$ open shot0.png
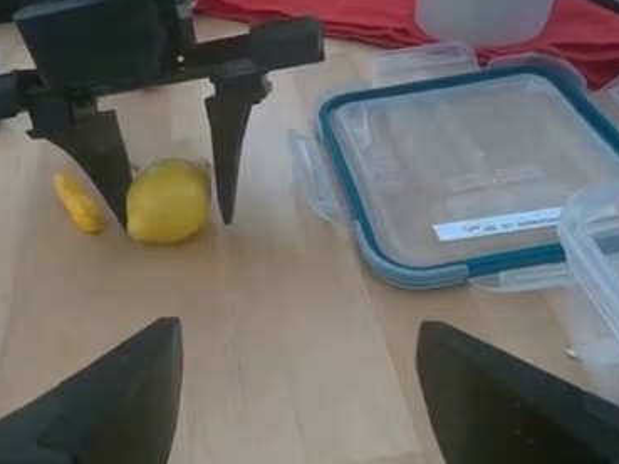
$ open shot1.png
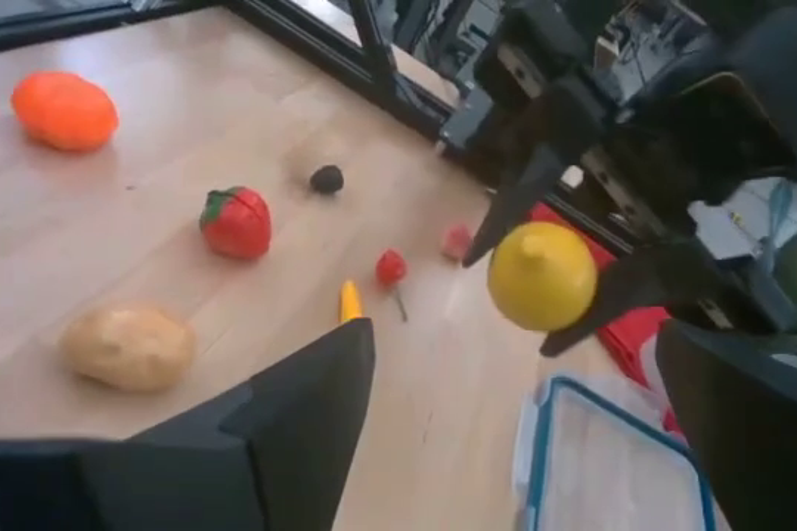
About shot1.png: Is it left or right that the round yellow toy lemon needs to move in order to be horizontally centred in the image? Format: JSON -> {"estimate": "left"}
